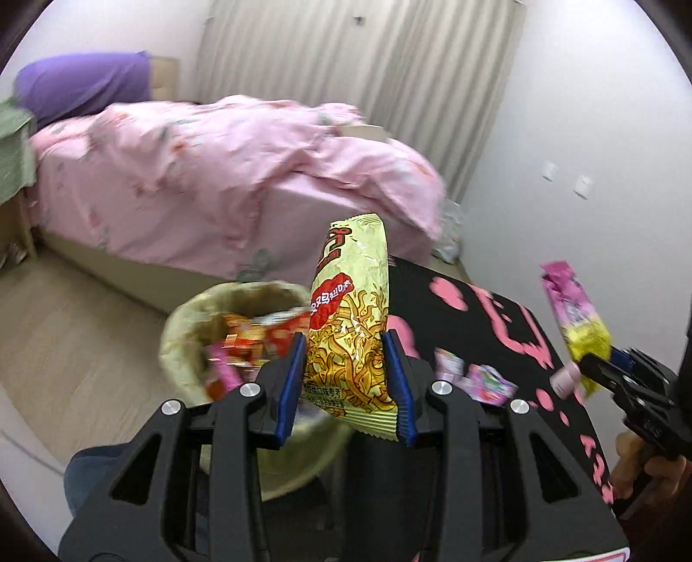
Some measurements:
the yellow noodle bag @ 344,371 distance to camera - 10 centimetres
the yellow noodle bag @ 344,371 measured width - 3 centimetres
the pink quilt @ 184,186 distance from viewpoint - 43 centimetres
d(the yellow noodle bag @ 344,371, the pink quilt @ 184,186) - 50 centimetres
